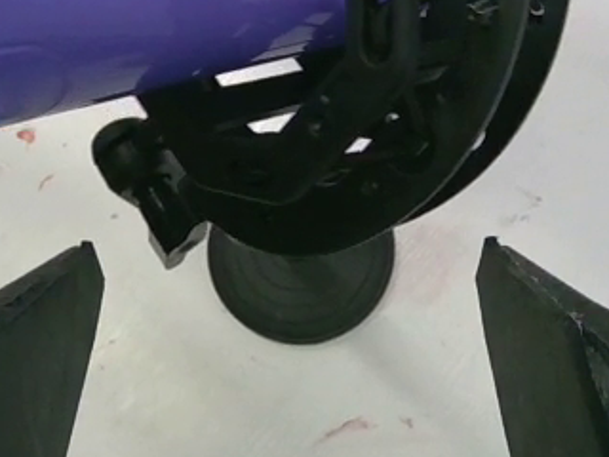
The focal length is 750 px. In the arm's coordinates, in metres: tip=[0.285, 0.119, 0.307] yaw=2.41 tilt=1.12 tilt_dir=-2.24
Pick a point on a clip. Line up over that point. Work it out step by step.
Clip: pixel (429, 67)
Spot straight below the gripper: (288, 264)
Gap right in the image ≈ 0.029 m
Gap up in the image ≈ 0.029 m
Image right, in the arm's axes = (cos(yaw), sin(yaw)) = (cos(2.41), sin(2.41)) = (-0.744, 0.668)
Image up, in the arm's axes = (-sin(yaw), cos(yaw)) = (-0.668, -0.744)
Move = gap right · image right + gap up · image up = 0.029 · (-0.744, 0.668) + 0.029 · (-0.668, -0.744) = (-0.041, -0.002) m
Goal = tip + move = (0.285, 0.119) + (-0.041, -0.002) = (0.244, 0.117) m
Length of the move = √((-0.041)² + (-0.002)²) = 0.041 m
Lined up before moving (within 0.02 m)? 0.041 ≥ 0.02, so no
